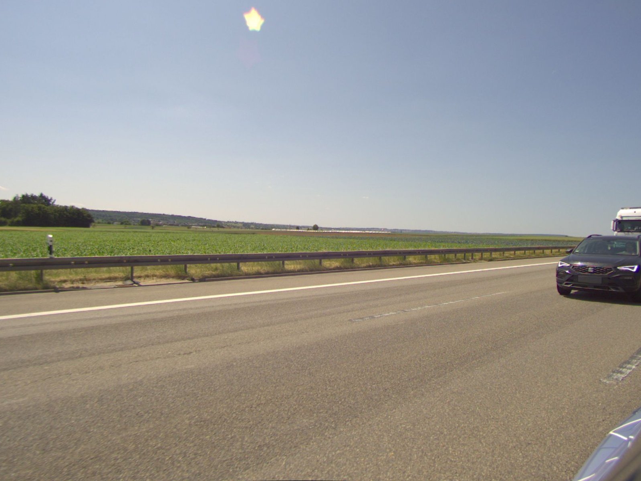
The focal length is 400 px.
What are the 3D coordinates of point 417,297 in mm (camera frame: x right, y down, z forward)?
(2391, 1358, 9955)

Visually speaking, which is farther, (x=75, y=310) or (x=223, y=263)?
(x=223, y=263)

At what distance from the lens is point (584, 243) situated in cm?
1169

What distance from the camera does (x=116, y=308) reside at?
7822 millimetres

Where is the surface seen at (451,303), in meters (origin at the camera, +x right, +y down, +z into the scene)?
(2.91, 1.35, 9.01)

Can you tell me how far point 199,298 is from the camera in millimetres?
9044

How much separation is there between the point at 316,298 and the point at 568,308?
17.7ft

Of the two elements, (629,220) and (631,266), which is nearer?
(631,266)

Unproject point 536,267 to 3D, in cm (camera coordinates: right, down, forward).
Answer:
(1092, 129, 2069)

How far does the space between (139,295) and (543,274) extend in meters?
15.3

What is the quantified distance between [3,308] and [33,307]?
1.61 feet

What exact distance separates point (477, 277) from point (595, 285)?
5.05 metres

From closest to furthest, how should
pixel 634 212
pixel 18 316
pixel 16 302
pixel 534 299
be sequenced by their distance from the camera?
pixel 18 316 → pixel 16 302 → pixel 534 299 → pixel 634 212

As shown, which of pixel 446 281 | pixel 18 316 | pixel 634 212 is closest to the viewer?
pixel 18 316

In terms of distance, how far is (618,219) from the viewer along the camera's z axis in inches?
1266

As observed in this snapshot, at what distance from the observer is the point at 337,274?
15.4m

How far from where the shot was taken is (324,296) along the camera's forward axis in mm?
9793

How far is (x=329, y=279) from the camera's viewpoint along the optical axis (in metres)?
13.7

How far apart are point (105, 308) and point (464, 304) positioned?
7491 mm

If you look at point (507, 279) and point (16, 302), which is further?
point (507, 279)

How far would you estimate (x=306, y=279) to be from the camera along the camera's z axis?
13.5m

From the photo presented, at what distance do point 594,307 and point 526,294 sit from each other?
190cm

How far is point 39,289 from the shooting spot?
380 inches
